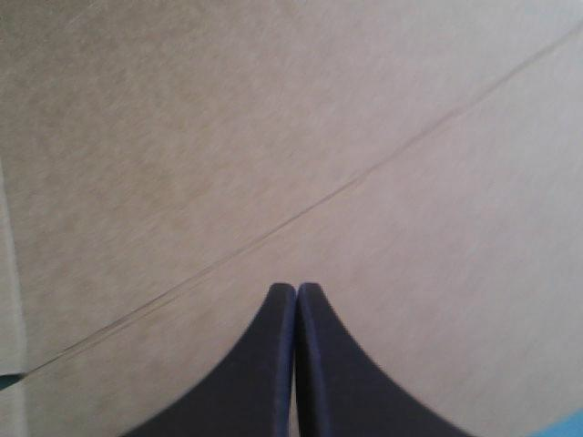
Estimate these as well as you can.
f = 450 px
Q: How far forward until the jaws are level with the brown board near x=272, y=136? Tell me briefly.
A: Estimated 19.0 cm.
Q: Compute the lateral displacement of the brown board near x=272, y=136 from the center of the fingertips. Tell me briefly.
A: Close to 1.3 cm left.
